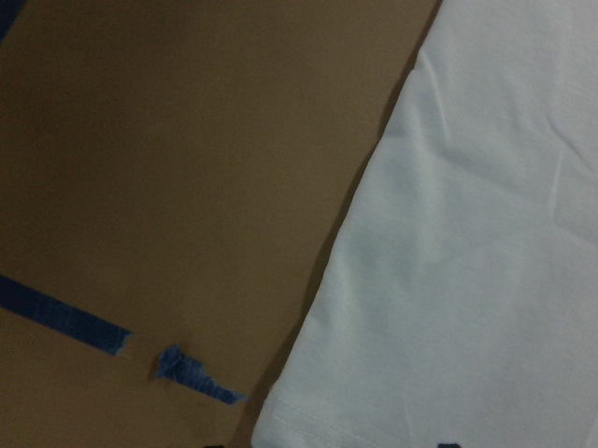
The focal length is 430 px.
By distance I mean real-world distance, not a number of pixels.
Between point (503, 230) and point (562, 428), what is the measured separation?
0.089 metres

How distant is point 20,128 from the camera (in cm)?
15.8

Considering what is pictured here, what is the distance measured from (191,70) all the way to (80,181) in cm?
5.9

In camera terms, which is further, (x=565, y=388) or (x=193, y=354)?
(x=565, y=388)

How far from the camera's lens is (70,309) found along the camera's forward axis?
0.157m

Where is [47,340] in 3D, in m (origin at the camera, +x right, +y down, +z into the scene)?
(-0.090, 0.041, 0.155)

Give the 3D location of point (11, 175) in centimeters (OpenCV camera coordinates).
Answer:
(-10.4, -1.8, 15.6)

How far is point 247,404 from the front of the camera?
166 mm

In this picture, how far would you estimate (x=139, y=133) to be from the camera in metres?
0.164

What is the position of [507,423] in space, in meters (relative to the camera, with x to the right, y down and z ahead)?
(0.087, 0.083, 0.182)

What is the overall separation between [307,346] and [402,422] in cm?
5.0

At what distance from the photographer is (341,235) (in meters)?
0.175

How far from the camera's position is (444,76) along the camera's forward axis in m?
0.186

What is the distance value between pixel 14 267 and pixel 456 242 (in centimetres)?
17.0

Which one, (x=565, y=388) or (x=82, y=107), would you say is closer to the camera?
(x=82, y=107)

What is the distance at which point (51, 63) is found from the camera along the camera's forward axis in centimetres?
16.1

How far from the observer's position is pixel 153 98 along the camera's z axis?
6.54 inches

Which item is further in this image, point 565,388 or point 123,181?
point 565,388

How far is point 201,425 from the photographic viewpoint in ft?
0.533

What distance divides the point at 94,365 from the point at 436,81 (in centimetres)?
17.6

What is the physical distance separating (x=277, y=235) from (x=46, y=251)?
8.4 centimetres
